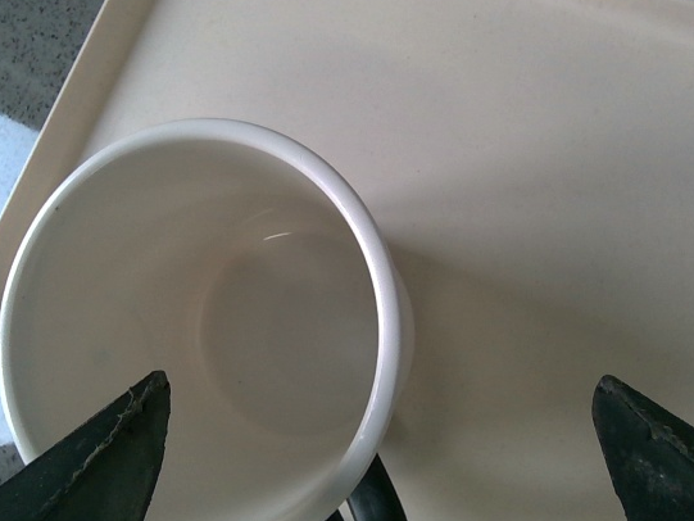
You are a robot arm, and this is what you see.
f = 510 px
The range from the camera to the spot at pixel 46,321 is 0.12m.
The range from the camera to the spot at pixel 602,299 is 0.17m.
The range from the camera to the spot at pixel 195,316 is 0.19m.
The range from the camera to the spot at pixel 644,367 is 0.16m.
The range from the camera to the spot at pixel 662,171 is 0.17m.
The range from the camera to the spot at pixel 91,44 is 0.22m.
